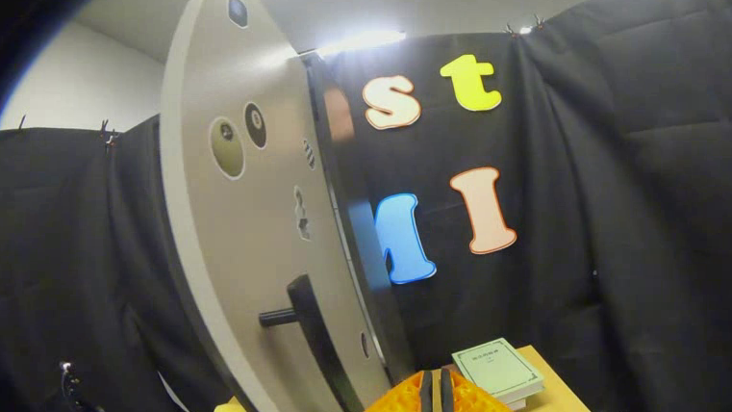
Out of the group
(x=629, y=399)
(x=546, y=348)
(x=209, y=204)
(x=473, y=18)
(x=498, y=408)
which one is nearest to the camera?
(x=498, y=408)

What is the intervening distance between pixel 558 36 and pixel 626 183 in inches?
25.60

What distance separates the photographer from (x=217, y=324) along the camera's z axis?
0.135 metres

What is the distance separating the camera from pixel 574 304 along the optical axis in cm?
81.4

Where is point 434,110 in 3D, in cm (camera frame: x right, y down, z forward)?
(21.5, -37.5, 98.5)

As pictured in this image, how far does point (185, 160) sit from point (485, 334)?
3.408 feet

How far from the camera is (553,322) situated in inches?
33.49

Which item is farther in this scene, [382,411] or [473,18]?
[473,18]

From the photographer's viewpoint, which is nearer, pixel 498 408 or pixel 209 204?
pixel 498 408

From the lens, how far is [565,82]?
2.661 ft

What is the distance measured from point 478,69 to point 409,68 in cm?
26.1

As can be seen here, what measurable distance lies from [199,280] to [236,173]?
8.4 centimetres

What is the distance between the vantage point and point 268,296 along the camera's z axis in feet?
0.620

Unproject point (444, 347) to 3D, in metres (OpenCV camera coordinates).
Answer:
(0.248, 0.528, 0.893)

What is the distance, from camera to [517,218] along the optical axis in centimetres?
92.8

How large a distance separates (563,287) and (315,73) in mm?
994

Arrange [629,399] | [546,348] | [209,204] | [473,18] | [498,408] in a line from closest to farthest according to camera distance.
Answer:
[498,408], [209,204], [629,399], [546,348], [473,18]

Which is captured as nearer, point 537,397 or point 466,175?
point 537,397

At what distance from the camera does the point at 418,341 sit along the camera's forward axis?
2.931 feet

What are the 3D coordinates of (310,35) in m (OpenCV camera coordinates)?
(-0.270, -0.801, 1.083)

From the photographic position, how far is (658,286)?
0.528 meters

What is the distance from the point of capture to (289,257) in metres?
0.246

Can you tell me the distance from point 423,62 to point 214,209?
109.0 cm
